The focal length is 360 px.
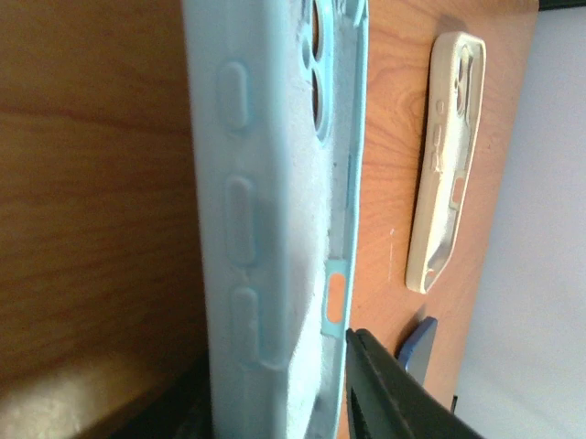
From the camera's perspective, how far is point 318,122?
93mm

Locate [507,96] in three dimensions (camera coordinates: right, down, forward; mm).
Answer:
(264, -151, 430)

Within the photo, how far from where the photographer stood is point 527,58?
0.527 metres

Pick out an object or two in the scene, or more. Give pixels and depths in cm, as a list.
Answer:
- case (275, 183): 5.1 cm

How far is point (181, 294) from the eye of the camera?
0.079m

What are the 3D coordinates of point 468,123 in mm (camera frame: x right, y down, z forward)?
(121, -66, 242)

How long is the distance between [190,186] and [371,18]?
9.2 centimetres

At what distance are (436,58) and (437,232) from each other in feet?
0.398

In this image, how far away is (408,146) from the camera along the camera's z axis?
179mm

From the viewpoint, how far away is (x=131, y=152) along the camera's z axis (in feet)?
0.207

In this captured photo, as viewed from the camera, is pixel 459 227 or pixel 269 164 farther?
pixel 459 227

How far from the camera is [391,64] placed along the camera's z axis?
5.63 inches

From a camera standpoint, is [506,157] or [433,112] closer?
[433,112]

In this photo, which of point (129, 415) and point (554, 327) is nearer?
point (129, 415)

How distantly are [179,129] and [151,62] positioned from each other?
1.3 centimetres

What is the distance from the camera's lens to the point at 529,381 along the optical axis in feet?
2.089

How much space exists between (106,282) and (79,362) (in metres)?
0.015

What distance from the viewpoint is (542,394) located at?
24.76 inches
